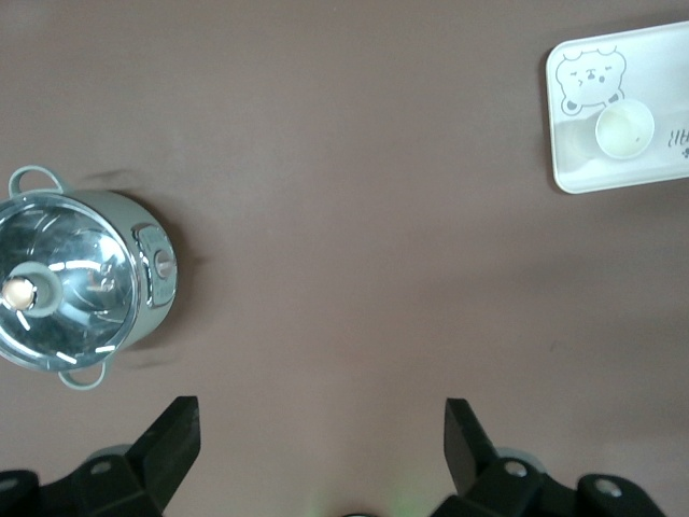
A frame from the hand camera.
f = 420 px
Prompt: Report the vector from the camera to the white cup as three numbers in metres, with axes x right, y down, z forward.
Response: [0.379, -0.186, 0.564]

